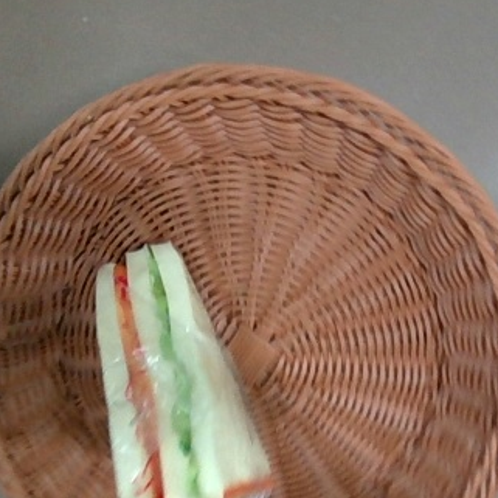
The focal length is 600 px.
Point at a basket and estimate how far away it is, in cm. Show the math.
Location: (419, 264)
Edge pixels: (0, 484), (490, 204)
Size in the image = √((490 - 0)² + (484 - 204)²) = 564 px
Actual size ≈ 28.9 cm
Depth = focal length × actual size / size in the image = 600 × 28.9 / 564 = 30.7 cm
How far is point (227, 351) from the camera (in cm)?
32.6
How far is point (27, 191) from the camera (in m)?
0.29
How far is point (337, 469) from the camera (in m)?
0.36
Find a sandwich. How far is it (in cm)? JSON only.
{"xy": [176, 396], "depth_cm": 26.9}
